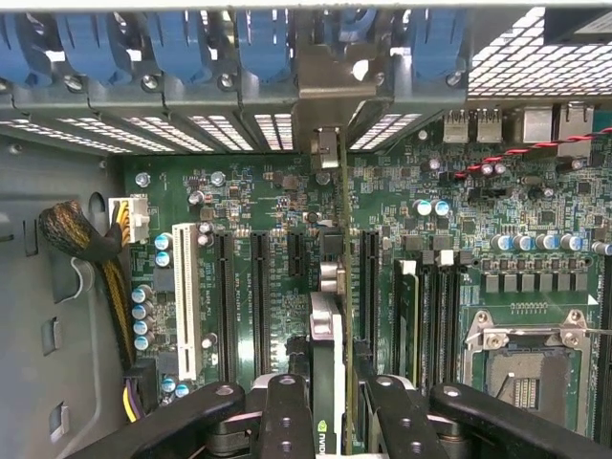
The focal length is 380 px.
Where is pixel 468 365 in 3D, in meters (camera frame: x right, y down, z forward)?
(0.096, 0.078, 0.221)

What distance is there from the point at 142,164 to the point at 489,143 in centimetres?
18.7

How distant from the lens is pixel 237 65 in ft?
0.320

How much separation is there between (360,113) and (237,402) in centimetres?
9.1

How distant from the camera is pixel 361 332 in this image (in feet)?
0.710

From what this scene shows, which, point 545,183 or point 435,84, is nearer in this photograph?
point 435,84

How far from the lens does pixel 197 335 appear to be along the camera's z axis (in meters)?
0.209

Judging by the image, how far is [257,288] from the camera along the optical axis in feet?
0.703

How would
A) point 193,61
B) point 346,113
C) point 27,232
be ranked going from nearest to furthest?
point 193,61
point 346,113
point 27,232

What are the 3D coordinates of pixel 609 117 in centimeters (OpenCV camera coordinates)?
(16.5, -6.3, 20.2)

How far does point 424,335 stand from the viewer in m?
0.219

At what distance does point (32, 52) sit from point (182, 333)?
0.494 feet

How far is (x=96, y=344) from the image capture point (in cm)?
19.1

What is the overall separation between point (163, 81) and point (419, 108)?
72 mm

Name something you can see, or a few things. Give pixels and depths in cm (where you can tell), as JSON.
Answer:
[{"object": "blue latches", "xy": [263, 44], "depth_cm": 8.6}, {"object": "gpu", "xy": [326, 330]}]

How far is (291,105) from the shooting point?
0.105 meters

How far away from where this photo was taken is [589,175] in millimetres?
214

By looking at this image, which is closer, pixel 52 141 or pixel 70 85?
pixel 70 85
